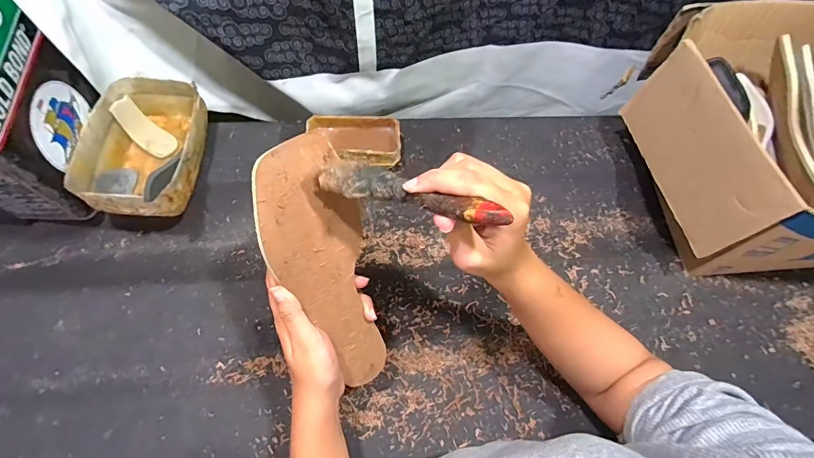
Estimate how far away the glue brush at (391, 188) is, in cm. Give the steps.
Opposite edges: (321, 173), (512, 215)
Actual span parallel to the image plane ≈ 13.0 cm
Apparent span = √((512 - 321)² + (215 - 173)²) = 196 px
Focal length ≈ 410 px
Distance from the camera = focal length × actual span / apparent span = 410 × 13.0 / 196 = 27.2 cm
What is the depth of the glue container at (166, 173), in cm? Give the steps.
Opposite edges: (75, 147), (205, 147)
Actual span parallel to the image plane ≈ 16.5 cm
Apparent span = 205 - 75 = 130 px
Distance from the camera = focal length × actual span / apparent span = 410 × 16.5 / 130 = 52.0 cm
